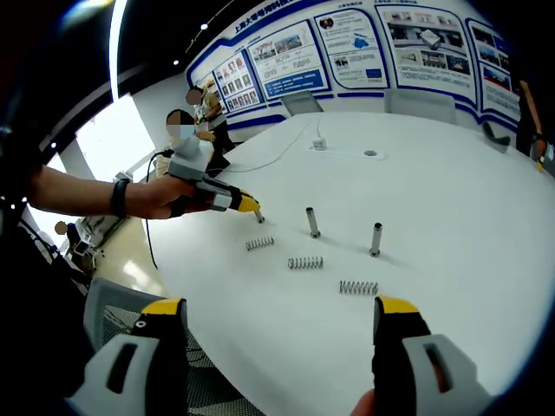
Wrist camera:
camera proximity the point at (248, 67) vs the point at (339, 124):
The point at (339, 124)
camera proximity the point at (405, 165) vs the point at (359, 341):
The point at (359, 341)
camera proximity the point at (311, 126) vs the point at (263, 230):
The point at (263, 230)
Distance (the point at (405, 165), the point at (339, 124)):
47.0 cm
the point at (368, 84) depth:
148.2 cm
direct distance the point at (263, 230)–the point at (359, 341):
25.7 cm
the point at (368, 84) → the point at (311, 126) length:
149.1 cm
